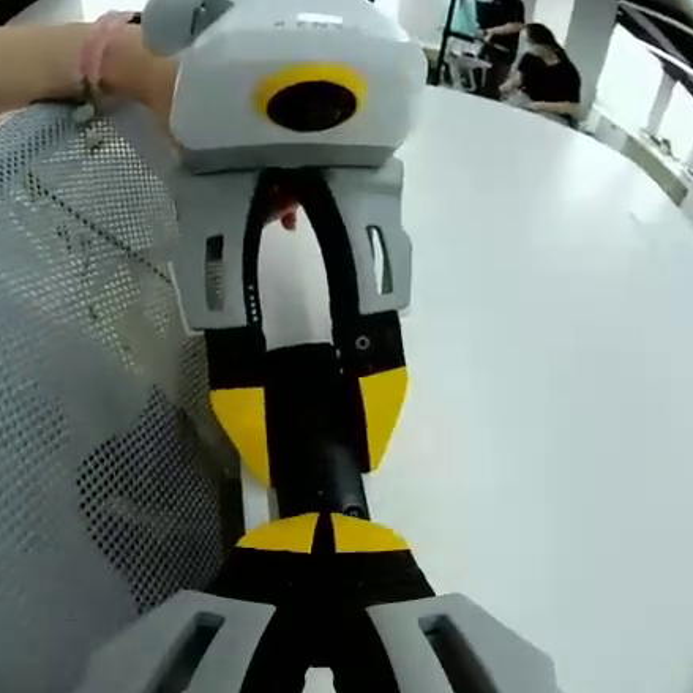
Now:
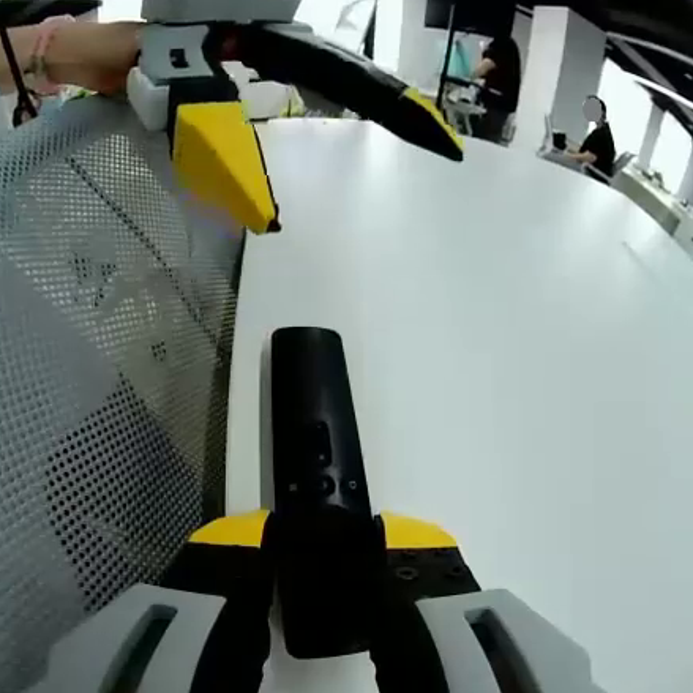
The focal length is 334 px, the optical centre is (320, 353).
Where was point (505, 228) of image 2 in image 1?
[508, 202]
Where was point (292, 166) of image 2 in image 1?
hidden
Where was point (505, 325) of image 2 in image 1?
[502, 314]
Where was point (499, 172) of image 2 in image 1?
[502, 140]
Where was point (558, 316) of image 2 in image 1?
[556, 303]
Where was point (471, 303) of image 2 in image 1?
[468, 290]
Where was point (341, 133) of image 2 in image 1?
hidden
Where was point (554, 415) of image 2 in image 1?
[543, 411]
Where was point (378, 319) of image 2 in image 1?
hidden
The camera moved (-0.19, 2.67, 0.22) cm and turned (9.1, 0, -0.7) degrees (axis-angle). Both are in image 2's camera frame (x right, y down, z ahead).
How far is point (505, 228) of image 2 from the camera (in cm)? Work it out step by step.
Match in image 1: (508, 202)
Lens distortion: too large to triangulate
Estimated depth ≈ 30.5 cm
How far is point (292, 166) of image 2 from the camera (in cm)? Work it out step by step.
Match in image 1: hidden, so can't triangulate
Estimated depth ≈ 37.5 cm
